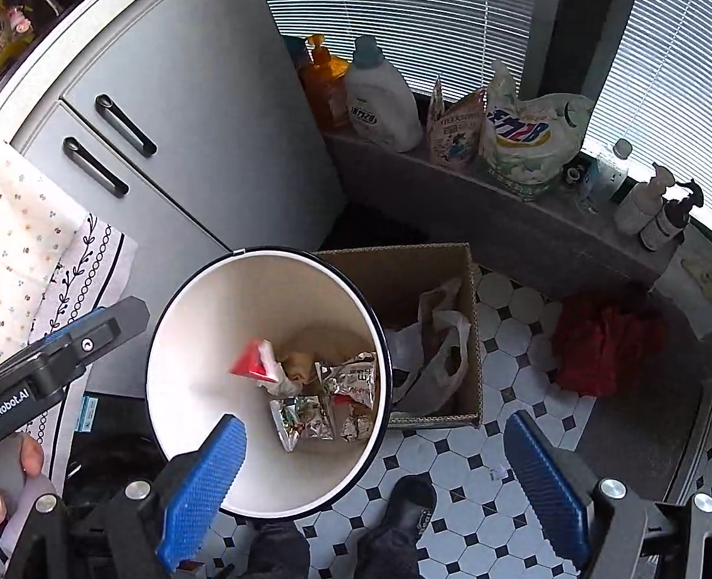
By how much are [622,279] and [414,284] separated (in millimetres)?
468

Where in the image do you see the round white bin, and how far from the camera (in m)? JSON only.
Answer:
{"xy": [196, 324], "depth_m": 0.360}

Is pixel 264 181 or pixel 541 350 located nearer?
pixel 264 181

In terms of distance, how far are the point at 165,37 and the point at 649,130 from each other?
74.2 cm

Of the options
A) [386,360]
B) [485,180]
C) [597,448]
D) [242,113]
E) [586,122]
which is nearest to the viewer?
[386,360]

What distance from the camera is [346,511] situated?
851 millimetres

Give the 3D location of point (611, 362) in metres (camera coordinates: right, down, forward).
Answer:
(0.576, 0.155, 0.665)

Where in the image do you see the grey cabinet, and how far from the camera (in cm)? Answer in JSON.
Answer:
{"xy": [208, 104], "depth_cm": 45.8}

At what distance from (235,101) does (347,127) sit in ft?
0.996

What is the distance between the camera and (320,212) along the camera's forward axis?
906mm

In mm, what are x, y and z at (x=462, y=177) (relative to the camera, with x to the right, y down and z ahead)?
(207, -222, 673)

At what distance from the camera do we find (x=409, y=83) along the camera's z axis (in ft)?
2.132

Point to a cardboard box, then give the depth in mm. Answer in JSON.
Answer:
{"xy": [421, 276], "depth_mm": 664}

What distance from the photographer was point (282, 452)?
17.49 inches

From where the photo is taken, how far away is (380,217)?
1.026m

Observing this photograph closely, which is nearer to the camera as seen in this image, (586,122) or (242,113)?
(586,122)

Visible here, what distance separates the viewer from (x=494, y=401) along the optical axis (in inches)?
34.55

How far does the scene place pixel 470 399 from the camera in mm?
515

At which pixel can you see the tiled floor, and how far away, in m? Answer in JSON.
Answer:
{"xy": [492, 502], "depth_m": 0.788}

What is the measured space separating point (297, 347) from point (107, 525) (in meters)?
0.432

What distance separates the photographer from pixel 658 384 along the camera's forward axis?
2.521 ft
